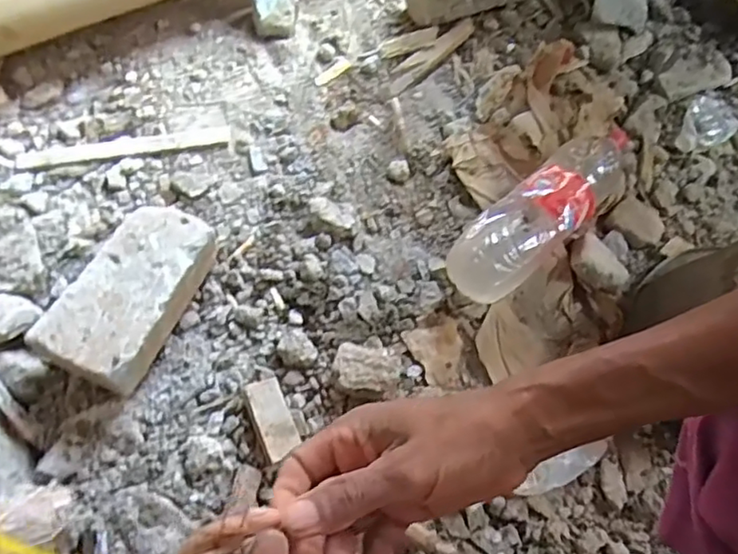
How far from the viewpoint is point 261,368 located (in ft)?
2.300

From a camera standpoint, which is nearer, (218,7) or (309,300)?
(309,300)

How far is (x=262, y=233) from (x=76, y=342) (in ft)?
0.820

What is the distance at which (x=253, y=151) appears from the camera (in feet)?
2.736

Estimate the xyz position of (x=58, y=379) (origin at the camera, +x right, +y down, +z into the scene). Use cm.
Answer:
(-34.7, 11.5, 69.0)

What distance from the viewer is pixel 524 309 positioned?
73.7cm

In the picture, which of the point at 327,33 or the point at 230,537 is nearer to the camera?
the point at 230,537

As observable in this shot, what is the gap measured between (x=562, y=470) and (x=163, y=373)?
455 millimetres

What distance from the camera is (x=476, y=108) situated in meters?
0.883

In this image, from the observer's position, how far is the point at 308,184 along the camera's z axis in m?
0.802

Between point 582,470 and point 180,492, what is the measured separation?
42.9 cm

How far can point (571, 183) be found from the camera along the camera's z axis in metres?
0.741

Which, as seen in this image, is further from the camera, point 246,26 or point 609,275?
point 246,26

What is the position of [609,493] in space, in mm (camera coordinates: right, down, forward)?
(266, 239, 665)

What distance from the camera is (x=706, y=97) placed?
908mm

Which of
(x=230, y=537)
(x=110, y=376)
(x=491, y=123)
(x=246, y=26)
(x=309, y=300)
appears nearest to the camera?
(x=230, y=537)

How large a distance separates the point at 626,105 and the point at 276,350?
616 mm

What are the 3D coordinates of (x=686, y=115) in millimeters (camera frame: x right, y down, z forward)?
(476, -242, 900)

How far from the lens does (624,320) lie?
74.0 cm

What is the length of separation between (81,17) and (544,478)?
0.850 meters

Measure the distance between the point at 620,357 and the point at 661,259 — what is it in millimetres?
556

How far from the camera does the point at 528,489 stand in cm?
65.3

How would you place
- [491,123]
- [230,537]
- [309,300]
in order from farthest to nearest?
[491,123], [309,300], [230,537]
